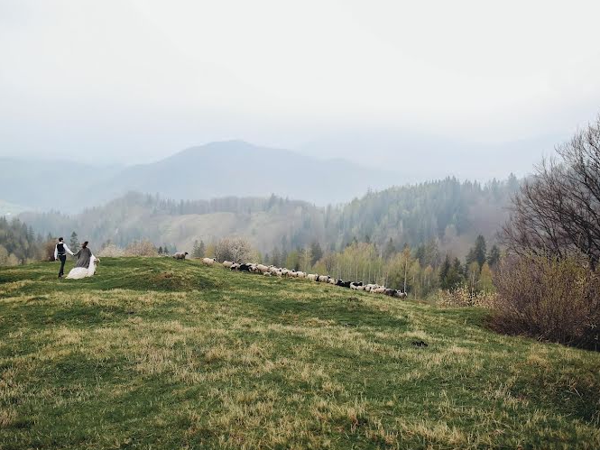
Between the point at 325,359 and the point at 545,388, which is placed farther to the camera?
the point at 325,359

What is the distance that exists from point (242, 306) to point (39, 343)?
40.0 ft

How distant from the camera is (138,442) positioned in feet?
28.3

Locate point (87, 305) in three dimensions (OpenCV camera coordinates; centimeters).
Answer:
(-1294, 489, 2350)

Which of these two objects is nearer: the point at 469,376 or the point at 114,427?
the point at 114,427

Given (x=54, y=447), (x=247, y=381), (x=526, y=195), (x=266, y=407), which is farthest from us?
(x=526, y=195)

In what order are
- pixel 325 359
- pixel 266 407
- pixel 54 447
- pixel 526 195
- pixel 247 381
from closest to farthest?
1. pixel 54 447
2. pixel 266 407
3. pixel 247 381
4. pixel 325 359
5. pixel 526 195

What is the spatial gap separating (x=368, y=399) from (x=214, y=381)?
4969 mm

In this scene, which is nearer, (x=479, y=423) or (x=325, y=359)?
(x=479, y=423)

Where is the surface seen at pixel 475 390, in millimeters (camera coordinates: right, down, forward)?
(5389, 5048, 11595)

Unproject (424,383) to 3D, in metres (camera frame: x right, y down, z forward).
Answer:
(4.01, 5.10, 12.21)

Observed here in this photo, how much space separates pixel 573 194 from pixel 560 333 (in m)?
17.1

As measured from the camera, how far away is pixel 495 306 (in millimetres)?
29332

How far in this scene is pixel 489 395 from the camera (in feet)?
36.0

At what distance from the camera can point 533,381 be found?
12052 millimetres

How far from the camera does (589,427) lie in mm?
8969

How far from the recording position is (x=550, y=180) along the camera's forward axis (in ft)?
116

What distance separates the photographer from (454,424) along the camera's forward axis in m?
9.02

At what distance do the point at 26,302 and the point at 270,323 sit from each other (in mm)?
15189

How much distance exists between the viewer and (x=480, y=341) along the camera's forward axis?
20544mm

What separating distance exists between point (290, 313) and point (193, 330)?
26.8 feet

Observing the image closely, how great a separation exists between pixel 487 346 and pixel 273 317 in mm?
12310

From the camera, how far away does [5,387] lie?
12.1 meters
